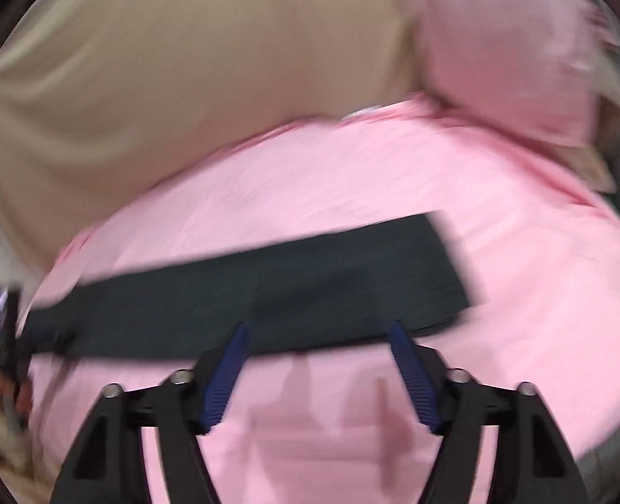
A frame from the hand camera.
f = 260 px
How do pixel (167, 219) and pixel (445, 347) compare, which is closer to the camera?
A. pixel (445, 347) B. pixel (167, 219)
A
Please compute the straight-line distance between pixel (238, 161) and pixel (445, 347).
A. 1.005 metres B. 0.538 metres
B
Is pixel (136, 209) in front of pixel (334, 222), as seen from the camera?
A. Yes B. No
B
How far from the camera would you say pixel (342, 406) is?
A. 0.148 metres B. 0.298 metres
A
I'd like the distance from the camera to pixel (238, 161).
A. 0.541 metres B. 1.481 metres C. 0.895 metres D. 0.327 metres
A
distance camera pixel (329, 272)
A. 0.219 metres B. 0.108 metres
A
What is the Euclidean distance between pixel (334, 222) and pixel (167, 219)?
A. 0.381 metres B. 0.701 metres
A
